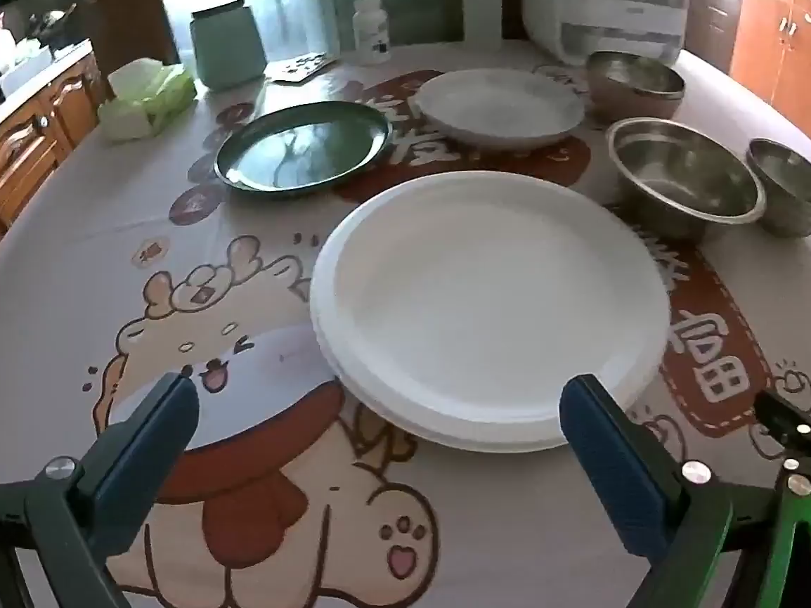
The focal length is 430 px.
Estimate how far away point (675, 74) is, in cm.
37.7
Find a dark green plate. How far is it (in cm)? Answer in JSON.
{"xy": [301, 147], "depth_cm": 42.3}
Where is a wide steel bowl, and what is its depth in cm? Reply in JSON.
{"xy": [684, 186], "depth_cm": 32.1}
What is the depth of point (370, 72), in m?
0.582
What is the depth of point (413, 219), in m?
0.327
